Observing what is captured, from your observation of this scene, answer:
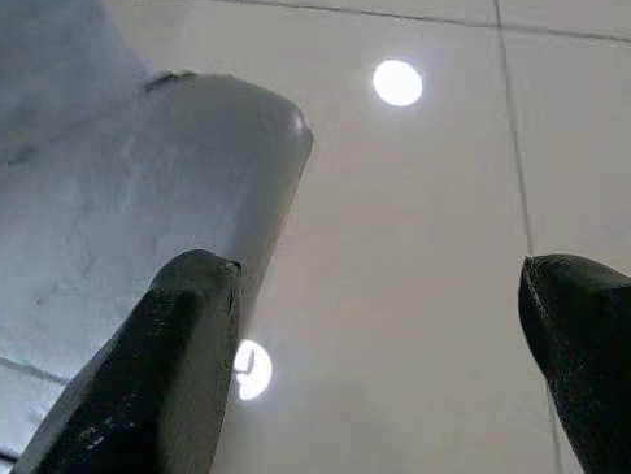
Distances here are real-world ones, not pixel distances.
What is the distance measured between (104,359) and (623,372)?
67 mm

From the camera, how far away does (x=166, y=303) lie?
75 millimetres

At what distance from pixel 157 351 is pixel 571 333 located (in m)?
0.060

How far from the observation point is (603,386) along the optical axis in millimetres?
70

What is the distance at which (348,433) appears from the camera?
524 millimetres

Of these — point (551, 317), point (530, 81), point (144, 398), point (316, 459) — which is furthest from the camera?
point (530, 81)

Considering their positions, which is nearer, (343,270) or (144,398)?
(144,398)

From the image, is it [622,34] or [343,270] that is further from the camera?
[622,34]

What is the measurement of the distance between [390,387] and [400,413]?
1.09 inches

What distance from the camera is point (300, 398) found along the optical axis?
52.3 cm

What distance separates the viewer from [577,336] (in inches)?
3.06

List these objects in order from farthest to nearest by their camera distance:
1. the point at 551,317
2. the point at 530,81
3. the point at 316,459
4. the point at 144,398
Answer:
the point at 530,81 → the point at 316,459 → the point at 551,317 → the point at 144,398

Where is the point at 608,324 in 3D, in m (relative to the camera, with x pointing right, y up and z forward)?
(0.040, -0.012, 0.071)

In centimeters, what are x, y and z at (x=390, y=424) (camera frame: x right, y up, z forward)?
(7.5, -18.8, 53.4)

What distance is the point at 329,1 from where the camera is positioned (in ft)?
2.086

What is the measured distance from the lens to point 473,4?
0.694 m

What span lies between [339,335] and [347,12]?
0.386 m

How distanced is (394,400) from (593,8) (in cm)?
63.7

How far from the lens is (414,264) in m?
0.580

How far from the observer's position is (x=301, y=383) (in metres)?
0.527

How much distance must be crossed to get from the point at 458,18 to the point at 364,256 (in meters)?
0.354

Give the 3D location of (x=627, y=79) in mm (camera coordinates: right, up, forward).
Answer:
(455, 229, 747)

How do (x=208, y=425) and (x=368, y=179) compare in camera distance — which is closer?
(x=208, y=425)
